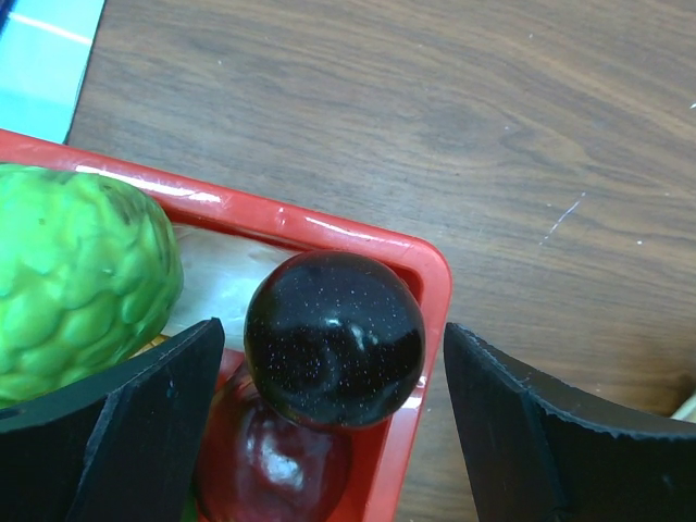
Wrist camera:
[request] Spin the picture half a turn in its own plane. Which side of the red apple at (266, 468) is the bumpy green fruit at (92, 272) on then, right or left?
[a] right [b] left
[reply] a
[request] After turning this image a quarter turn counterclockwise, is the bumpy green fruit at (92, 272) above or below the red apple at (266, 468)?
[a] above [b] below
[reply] b
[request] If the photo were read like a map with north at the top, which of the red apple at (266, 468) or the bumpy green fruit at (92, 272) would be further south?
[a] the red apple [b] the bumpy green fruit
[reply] a
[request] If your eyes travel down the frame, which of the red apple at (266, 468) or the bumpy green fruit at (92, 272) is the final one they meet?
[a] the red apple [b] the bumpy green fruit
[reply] a
